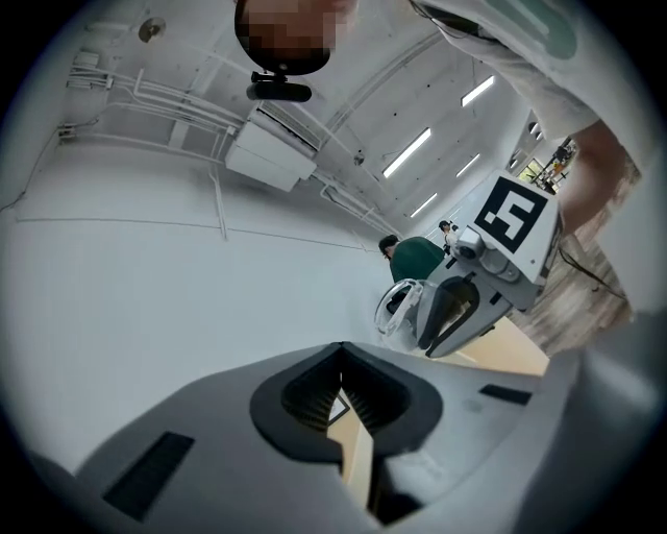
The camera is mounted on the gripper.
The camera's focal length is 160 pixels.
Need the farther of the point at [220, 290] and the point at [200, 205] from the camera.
The point at [200, 205].
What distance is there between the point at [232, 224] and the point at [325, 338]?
Approx. 47.1 inches.
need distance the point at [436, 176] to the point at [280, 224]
Approx. 218.9 inches.
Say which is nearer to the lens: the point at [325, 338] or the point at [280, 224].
The point at [325, 338].
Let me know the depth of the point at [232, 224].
Approx. 45.7 inches.
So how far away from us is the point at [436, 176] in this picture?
Approx. 174.6 inches.
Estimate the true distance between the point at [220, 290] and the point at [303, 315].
Approx. 23.6 inches.
